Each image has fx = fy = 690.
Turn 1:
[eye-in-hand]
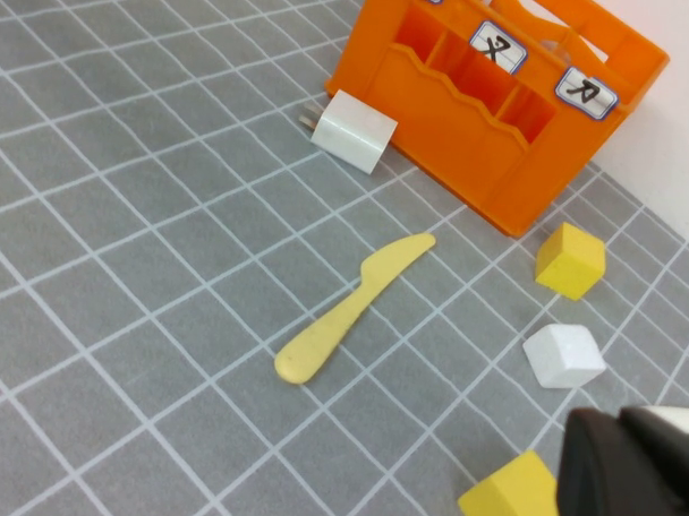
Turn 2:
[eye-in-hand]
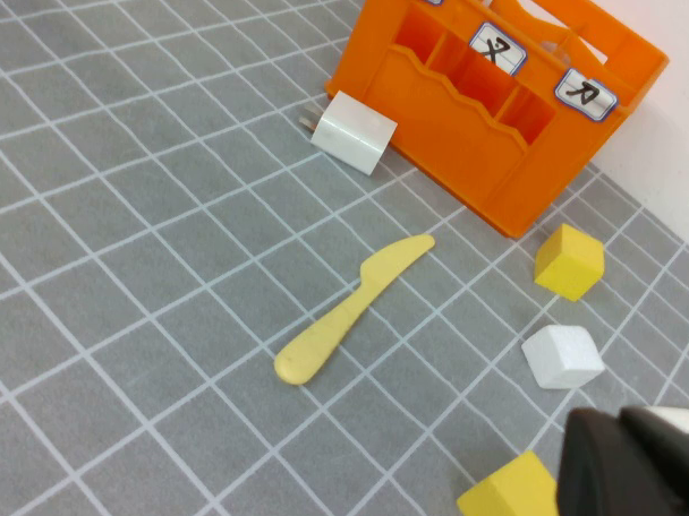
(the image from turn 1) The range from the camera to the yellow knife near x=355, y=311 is 15.7in.
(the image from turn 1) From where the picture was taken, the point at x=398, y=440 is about 14.1in away.
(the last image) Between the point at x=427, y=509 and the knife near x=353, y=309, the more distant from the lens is the knife near x=353, y=309.
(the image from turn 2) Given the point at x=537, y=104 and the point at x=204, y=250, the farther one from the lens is the point at x=537, y=104.
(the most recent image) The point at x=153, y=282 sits 14.3in from the camera.
